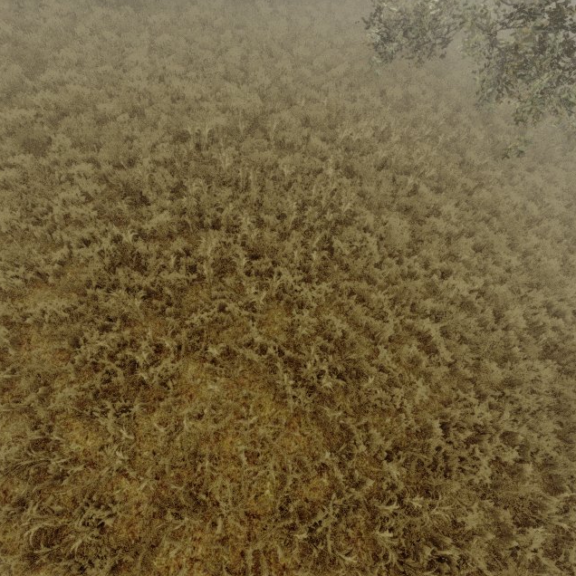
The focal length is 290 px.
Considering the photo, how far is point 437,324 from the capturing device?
6.35m

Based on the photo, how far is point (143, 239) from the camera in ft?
21.5

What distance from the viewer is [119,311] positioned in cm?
499

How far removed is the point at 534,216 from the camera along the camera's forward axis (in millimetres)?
8774

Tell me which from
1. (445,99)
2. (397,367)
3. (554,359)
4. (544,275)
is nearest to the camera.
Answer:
(397,367)

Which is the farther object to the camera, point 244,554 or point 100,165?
point 100,165

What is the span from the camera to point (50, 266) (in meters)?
5.56

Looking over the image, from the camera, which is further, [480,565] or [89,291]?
[89,291]

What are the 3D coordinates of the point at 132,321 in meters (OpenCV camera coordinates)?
(-3.00, 0.63, 5.58)

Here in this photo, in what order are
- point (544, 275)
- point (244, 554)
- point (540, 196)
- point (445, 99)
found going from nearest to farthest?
point (244, 554), point (544, 275), point (540, 196), point (445, 99)

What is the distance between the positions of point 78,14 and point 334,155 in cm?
1222

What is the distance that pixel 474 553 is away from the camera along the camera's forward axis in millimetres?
4199

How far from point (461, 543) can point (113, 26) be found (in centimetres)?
1799

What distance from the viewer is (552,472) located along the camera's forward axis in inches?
197

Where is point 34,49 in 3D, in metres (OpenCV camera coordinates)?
(-8.20, -7.73, 9.33)

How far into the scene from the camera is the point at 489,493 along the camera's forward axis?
4954mm

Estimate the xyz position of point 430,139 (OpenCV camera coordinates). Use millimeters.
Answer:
(4882, -5106, 9919)

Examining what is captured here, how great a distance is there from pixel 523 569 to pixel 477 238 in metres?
6.77

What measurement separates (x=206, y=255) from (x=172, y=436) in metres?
3.35

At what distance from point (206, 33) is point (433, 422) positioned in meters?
15.4

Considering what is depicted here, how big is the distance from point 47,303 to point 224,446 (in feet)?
12.5

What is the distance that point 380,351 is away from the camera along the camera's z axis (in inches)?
218

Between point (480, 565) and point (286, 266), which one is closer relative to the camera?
point (480, 565)
